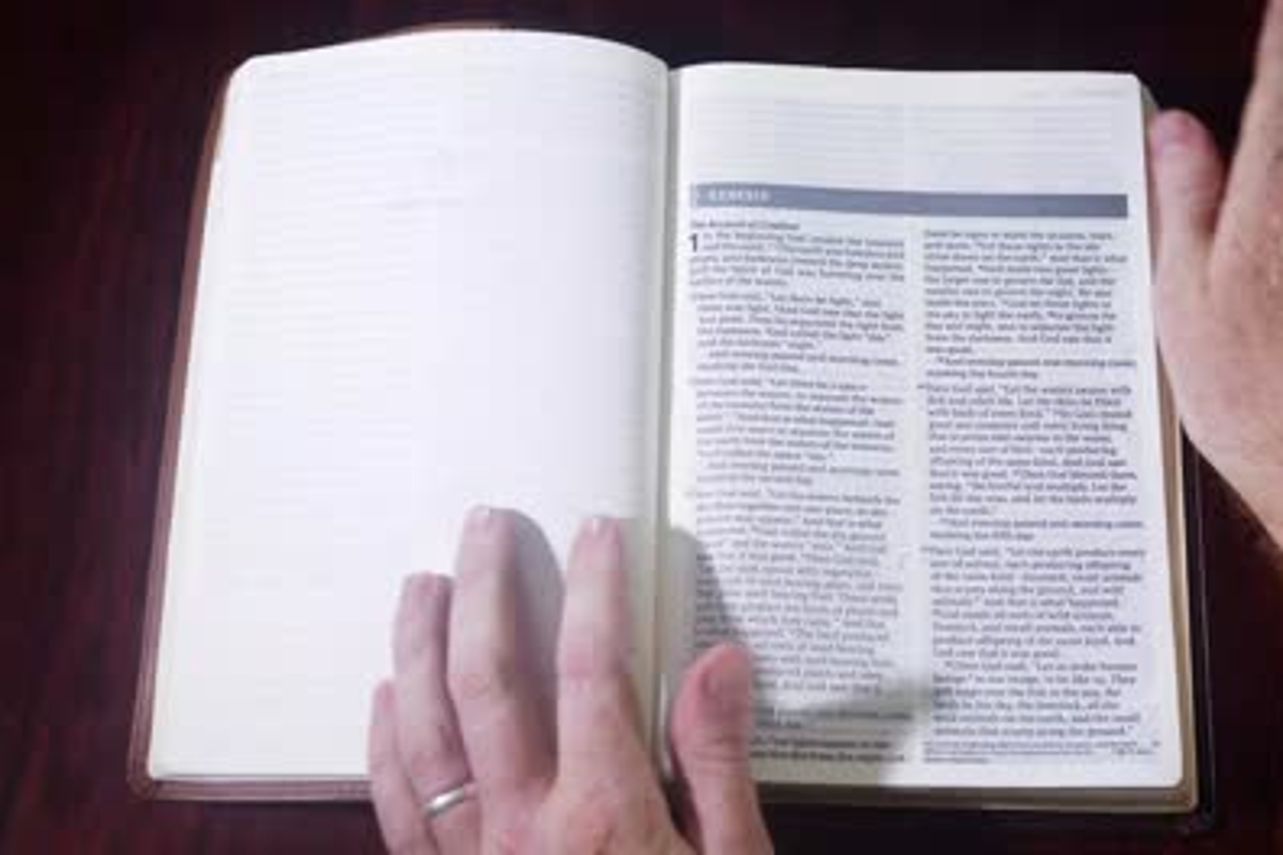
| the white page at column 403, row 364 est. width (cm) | 14.0 |
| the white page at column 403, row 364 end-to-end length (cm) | 23.0 |
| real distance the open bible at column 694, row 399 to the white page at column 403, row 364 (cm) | 8.3 |
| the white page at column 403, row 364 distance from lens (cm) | 50.7 |
